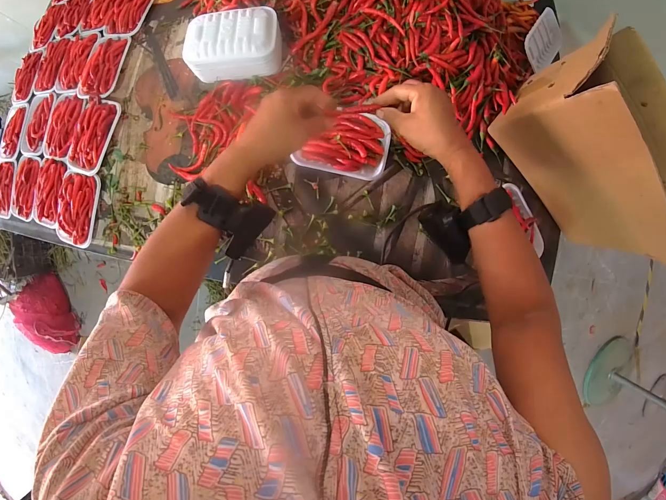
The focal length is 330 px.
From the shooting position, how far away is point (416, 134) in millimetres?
318

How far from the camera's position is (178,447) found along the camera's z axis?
0.425ft

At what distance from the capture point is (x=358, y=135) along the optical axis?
425 mm

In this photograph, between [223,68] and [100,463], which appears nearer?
[100,463]

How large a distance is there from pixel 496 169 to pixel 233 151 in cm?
40.1

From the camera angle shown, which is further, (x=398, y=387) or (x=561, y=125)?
(x=561, y=125)

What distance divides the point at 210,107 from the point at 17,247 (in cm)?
135.5

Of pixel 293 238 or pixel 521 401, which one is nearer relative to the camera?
pixel 521 401

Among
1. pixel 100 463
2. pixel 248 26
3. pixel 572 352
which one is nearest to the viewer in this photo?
pixel 100 463

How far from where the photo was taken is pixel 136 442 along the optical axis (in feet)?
0.413

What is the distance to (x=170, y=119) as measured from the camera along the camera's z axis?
0.450 m

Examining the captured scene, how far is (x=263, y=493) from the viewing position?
119mm

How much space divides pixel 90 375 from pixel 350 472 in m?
0.186

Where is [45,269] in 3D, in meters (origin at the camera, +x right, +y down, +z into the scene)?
(-1.305, 0.092, 1.063)

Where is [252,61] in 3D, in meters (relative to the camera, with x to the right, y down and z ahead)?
(-0.106, -0.259, 0.387)

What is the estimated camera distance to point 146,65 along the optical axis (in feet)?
1.433

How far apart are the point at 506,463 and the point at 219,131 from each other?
49.8 centimetres

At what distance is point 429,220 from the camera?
34.7 cm

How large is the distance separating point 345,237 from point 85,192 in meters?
0.442

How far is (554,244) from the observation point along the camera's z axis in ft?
1.602

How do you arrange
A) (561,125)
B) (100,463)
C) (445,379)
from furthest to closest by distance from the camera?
(561,125), (445,379), (100,463)

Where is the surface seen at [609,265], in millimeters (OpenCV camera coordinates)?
(1548, 85, 1331)

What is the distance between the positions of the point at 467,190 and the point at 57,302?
5.141 ft
